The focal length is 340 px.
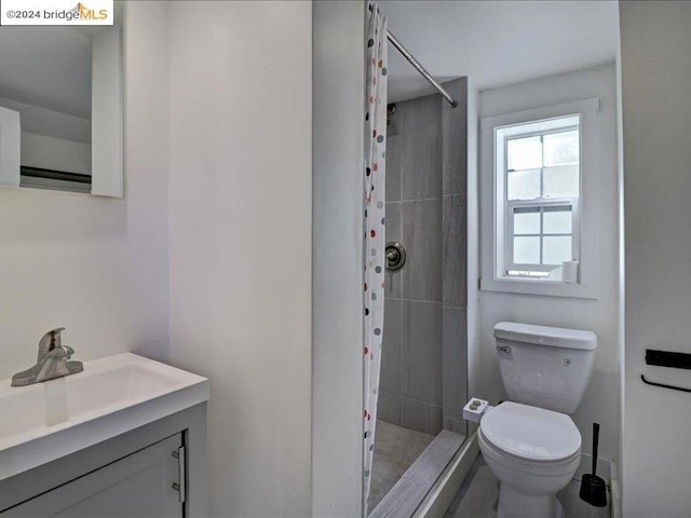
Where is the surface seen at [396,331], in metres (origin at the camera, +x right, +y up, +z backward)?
(0.35, -0.49, -2.29)

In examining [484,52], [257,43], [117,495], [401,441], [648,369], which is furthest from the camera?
[401,441]

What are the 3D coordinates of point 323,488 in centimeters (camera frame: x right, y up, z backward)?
(-6, -60, -89)

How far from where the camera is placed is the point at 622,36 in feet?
4.13

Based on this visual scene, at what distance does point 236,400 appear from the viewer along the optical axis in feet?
3.40

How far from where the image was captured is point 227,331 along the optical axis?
1.07 m

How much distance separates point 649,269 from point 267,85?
4.72 ft

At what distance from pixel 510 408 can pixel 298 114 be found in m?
1.67

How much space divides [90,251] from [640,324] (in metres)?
1.90

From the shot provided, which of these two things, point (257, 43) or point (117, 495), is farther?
point (257, 43)

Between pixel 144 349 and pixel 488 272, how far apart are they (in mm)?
1874

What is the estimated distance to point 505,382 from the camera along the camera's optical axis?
1898 mm

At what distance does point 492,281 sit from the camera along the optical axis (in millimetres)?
2111

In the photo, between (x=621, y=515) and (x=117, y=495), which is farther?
(x=621, y=515)

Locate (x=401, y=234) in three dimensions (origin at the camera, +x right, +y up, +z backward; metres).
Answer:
(0.37, 0.16, -2.29)

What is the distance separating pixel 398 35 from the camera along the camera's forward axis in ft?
5.24

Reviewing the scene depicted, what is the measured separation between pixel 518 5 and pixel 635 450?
179 cm

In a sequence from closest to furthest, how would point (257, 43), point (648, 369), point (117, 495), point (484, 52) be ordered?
1. point (117, 495)
2. point (257, 43)
3. point (648, 369)
4. point (484, 52)

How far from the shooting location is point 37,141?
983mm

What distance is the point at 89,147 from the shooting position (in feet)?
3.52

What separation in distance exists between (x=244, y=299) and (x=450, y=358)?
148 centimetres

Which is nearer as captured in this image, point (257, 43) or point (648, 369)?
point (257, 43)

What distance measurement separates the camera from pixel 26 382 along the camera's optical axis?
0.84 m
